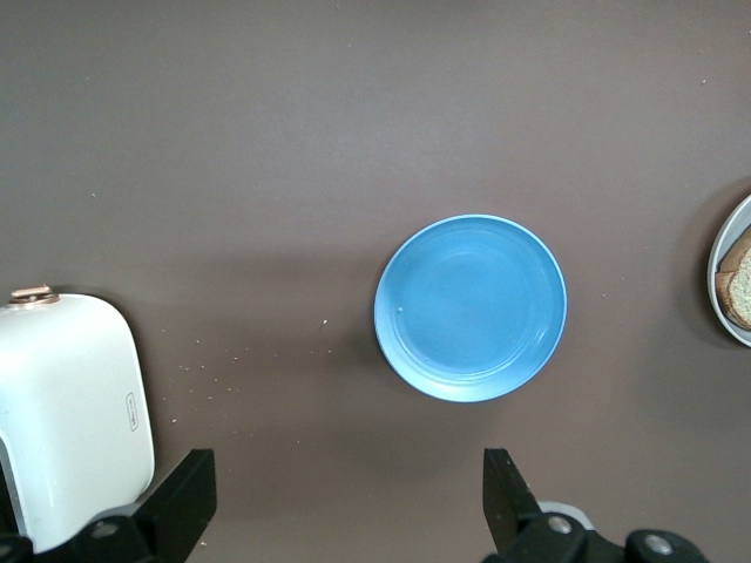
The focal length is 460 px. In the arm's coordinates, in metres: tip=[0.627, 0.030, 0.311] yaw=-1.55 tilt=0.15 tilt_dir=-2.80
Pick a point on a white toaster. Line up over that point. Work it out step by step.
White toaster: at (76, 446)
Going straight down, the gripper lands at: (354, 277)
Offset right in the image ~ -0.224 m
Offset up in the image ~ -0.103 m
Image right, in the arm's axes = (cos(yaw), sin(yaw)) = (cos(-1.55), sin(-1.55)) = (0.021, -1.000)
Image up, in the arm's axes = (-sin(yaw), cos(yaw)) = (1.000, 0.021)
Move = offset right * image right + offset up * image up = -0.224 * (0.021, -1.000) + (-0.103) * (1.000, 0.021) = (-0.108, 0.222) m
Goal = tip + move = (0.627, 0.030) + (-0.108, 0.222) = (0.519, 0.252) m
Distance to move = sqrt((-0.108)**2 + 0.222**2) = 0.247 m
Lined up before the move (within 0.02 m)? 0.247 >= 0.02, so no
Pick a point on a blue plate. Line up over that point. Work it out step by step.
Blue plate: at (471, 296)
Going straight down, the gripper lands at: (354, 277)
Offset right in the image ~ 0.123 m
Offset up in the image ~ -0.025 m
Image right, in the arm's axes = (cos(yaw), sin(yaw)) = (cos(-1.55), sin(-1.55)) = (0.021, -1.000)
Image up, in the arm's axes = (-sin(yaw), cos(yaw)) = (1.000, 0.021)
Move = offset right * image right + offset up * image up = 0.123 * (0.021, -1.000) + (-0.025) * (1.000, 0.021) = (-0.022, -0.124) m
Goal = tip + move = (0.627, 0.030) + (-0.022, -0.124) = (0.605, -0.094) m
Distance to move = sqrt((-0.022)**2 + (-0.124)**2) = 0.126 m
Lined up before the move (within 0.02 m)? 0.126 >= 0.02, so no
